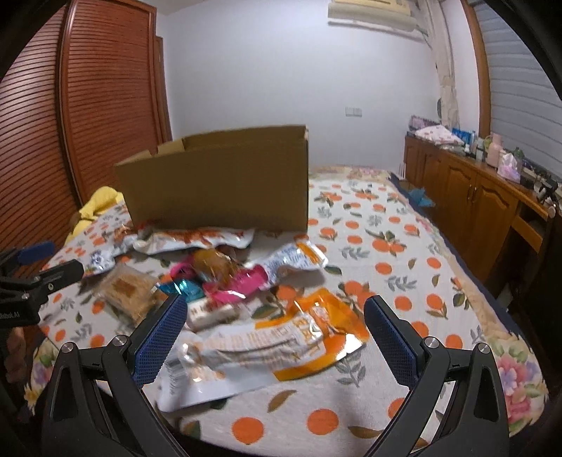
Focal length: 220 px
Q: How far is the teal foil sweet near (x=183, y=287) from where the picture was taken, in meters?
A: Somewhere near 0.186m.
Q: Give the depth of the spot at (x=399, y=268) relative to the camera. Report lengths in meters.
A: The spot at (x=399, y=268) sits about 0.214m away.
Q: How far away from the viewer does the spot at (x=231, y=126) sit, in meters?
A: It's about 2.016m away.
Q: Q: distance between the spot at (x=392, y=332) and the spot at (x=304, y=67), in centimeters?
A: About 225.5cm.
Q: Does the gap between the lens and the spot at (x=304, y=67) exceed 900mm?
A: Yep
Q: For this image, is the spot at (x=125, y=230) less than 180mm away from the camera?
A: Nope
